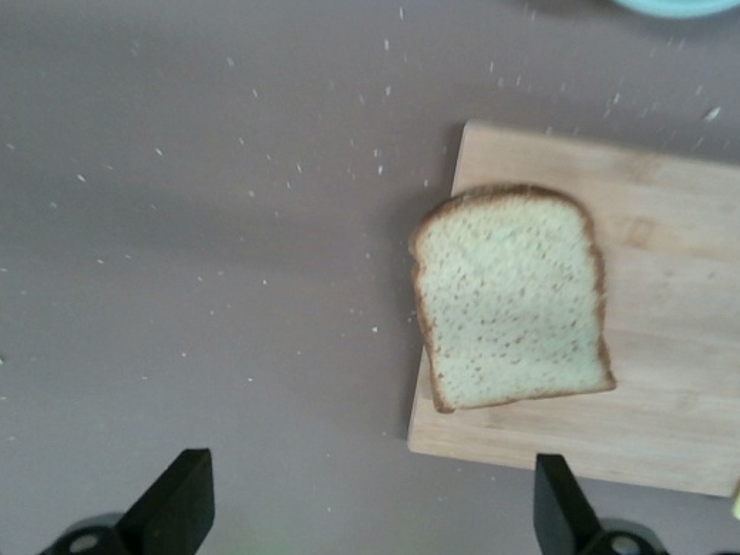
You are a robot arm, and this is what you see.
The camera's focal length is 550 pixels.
I want to know how far the slice at column 514, row 296 is from the camera. Use cm.
Approximately 31.5 centimeters
I'm curious how wide the slice at column 514, row 296 is. Use cm.
Approximately 10.6 centimeters
